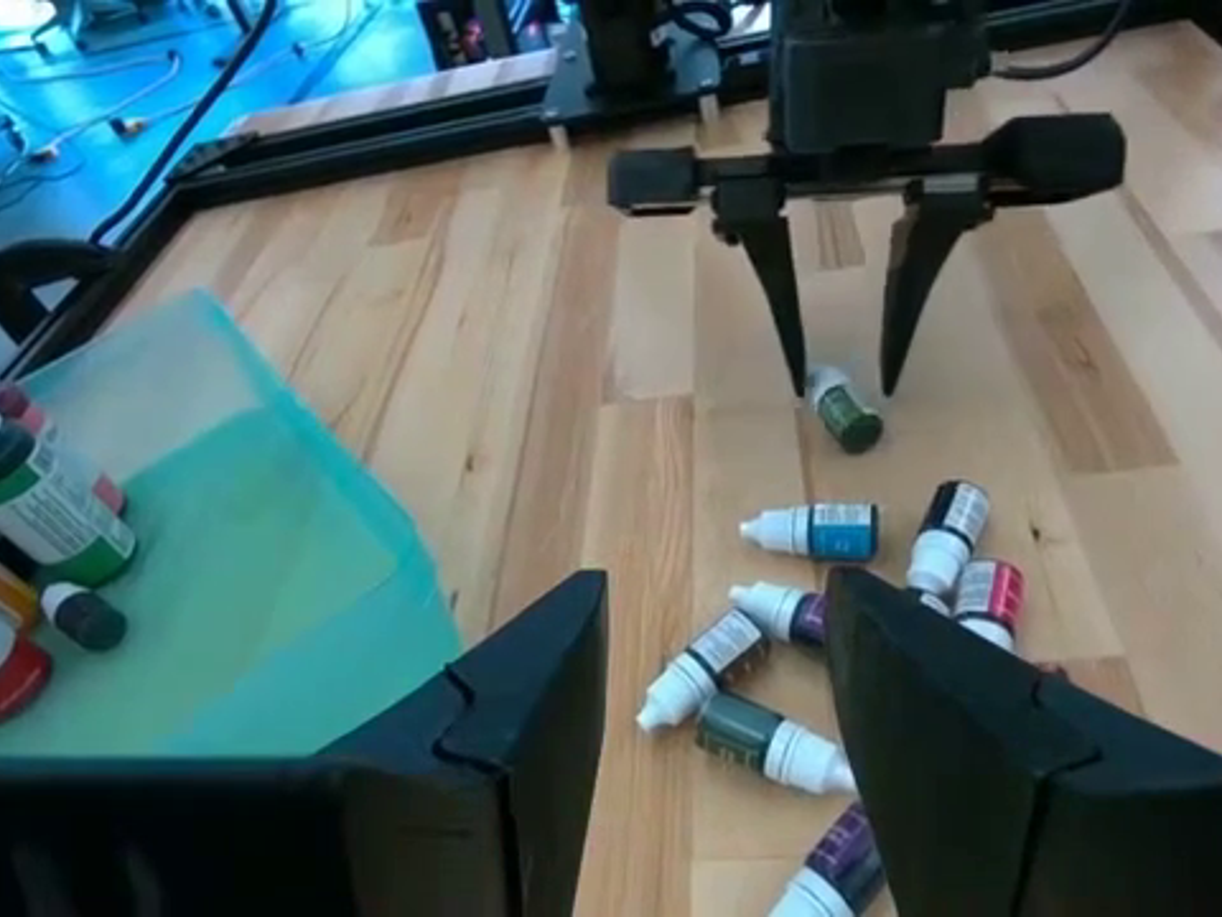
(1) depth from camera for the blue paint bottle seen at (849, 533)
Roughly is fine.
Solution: Somewhere near 28 cm.
